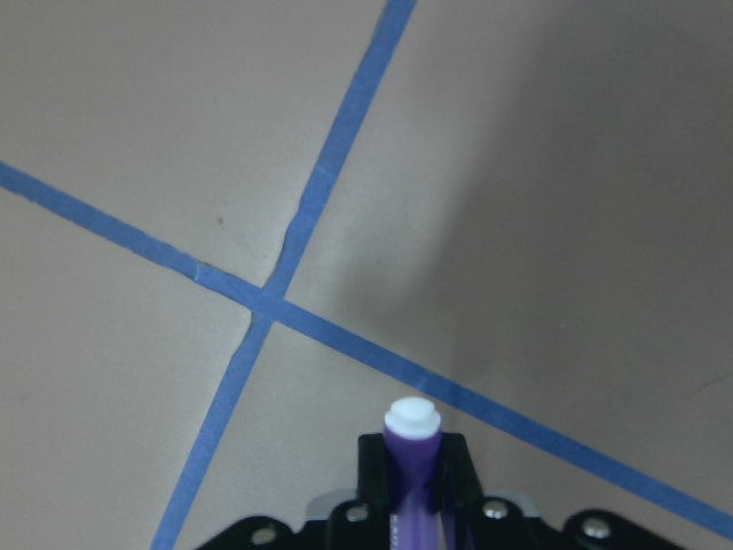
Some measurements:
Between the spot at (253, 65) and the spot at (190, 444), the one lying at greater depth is the spot at (190, 444).
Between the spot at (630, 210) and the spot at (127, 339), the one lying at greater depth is the spot at (127, 339).
